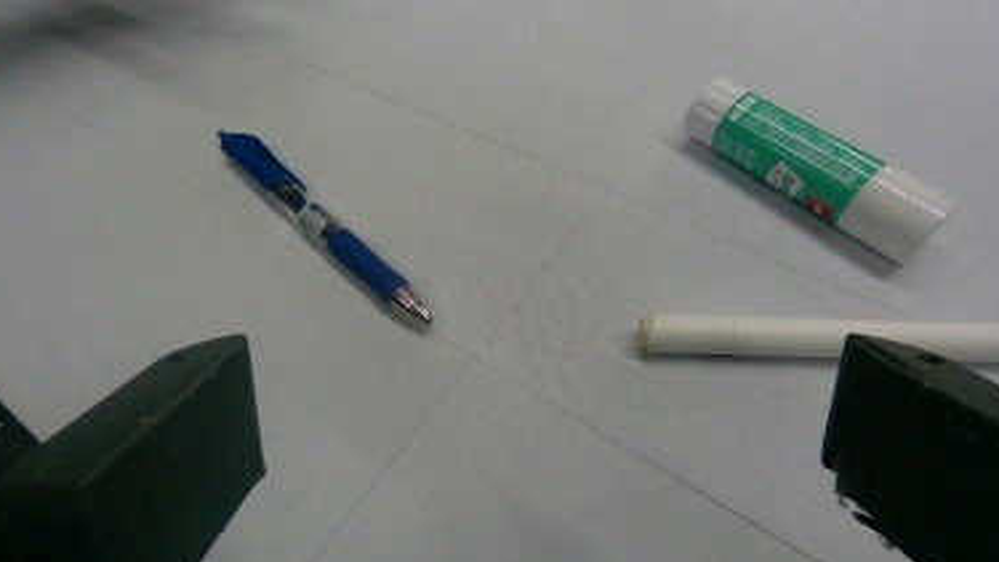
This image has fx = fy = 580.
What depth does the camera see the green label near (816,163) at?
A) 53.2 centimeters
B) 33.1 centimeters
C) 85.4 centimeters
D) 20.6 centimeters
D)
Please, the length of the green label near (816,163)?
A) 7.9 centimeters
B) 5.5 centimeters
B)
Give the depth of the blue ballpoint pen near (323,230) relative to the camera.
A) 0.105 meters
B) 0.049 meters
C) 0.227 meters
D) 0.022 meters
C)
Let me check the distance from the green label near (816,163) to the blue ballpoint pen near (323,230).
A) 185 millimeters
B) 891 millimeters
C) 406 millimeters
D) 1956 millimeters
A)
